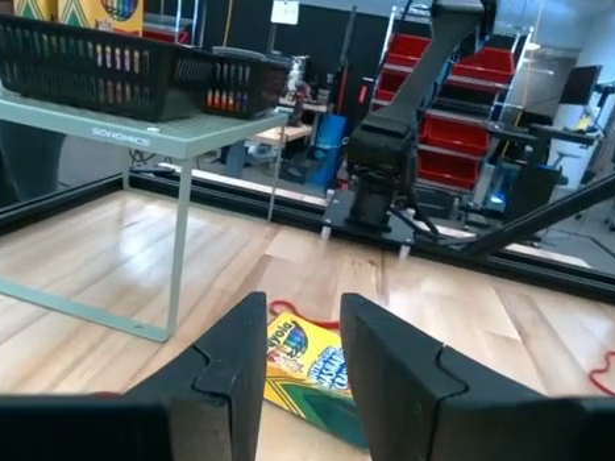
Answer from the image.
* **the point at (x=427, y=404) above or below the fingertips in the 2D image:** below
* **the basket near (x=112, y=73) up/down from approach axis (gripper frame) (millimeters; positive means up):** 64
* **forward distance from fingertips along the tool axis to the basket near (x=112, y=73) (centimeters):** 21.8
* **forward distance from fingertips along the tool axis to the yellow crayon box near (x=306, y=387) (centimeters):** 12.3
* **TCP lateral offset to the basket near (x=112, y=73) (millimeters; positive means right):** -118
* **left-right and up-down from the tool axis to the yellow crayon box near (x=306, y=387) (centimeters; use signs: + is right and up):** (1.4, -12.2)
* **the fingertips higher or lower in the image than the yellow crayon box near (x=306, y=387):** higher
